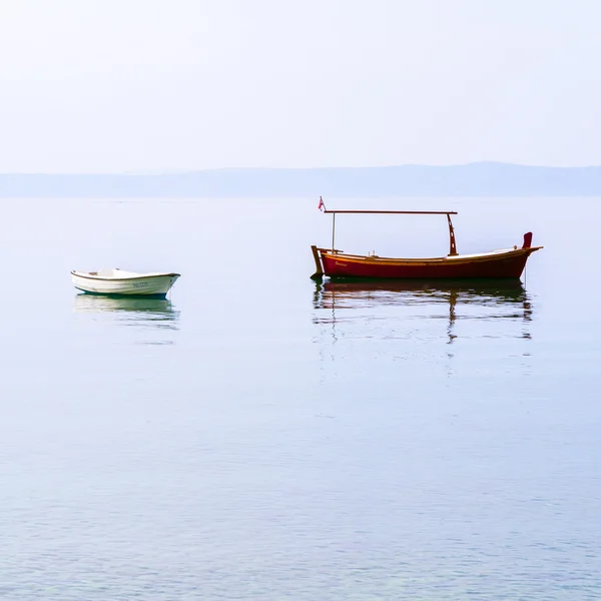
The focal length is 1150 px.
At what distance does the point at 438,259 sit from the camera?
7775 cm

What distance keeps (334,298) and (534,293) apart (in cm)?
1462

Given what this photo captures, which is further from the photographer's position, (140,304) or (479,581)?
(140,304)

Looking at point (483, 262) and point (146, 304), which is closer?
point (146, 304)

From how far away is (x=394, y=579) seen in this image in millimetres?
18516

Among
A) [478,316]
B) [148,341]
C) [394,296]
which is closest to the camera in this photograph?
[148,341]

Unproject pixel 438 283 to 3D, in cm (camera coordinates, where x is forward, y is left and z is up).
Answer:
(7825, -939, 113)

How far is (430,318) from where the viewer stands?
190ft

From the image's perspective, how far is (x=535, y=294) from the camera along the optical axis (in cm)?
7456

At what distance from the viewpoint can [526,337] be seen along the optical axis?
5006cm

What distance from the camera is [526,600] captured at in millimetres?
17641

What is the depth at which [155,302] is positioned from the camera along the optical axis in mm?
65750

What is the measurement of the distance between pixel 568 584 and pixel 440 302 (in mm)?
48855

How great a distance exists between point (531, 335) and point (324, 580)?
1343 inches

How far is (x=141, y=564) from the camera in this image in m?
19.1

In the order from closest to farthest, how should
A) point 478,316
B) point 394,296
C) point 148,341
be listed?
point 148,341
point 478,316
point 394,296

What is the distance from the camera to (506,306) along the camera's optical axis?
6525cm

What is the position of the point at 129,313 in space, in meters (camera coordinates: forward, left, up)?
(59.78, 8.89, -0.65)

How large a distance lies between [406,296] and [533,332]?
18.2 meters

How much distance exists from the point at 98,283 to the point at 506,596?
51.7 meters

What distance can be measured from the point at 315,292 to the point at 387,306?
10946mm

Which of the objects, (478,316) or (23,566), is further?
(478,316)

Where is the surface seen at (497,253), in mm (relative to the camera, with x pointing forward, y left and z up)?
(77812, -13339, 3157)
